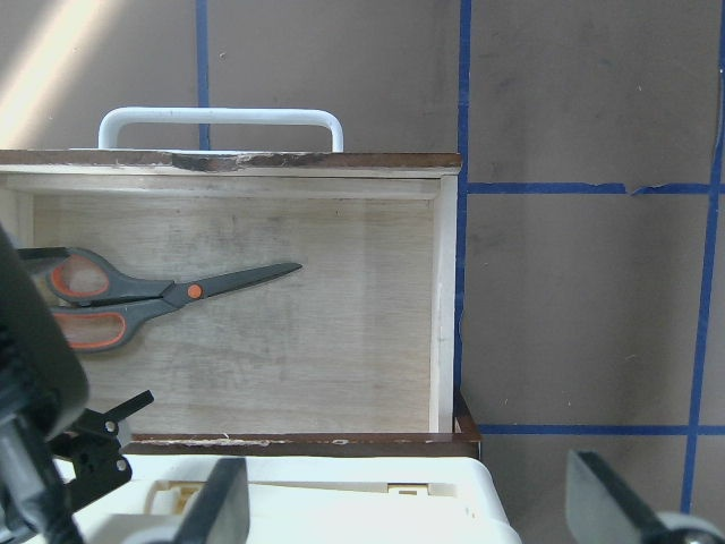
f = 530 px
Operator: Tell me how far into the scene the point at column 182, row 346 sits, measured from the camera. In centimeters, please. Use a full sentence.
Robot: The point at column 182, row 346 has a depth from the camera of 38.8 centimeters.
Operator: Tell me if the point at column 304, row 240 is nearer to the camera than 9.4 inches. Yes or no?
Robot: No
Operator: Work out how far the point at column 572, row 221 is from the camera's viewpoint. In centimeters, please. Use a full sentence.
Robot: Seen from the camera, the point at column 572, row 221 lies at a depth of 49.1 centimeters.
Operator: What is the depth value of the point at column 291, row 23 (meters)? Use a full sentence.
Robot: The point at column 291, row 23 is at a depth of 0.475 meters.
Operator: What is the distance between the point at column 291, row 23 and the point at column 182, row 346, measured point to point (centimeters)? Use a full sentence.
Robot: distance from the point at column 291, row 23 to the point at column 182, row 346 is roughly 30.1 centimeters
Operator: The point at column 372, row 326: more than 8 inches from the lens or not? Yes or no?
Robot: Yes
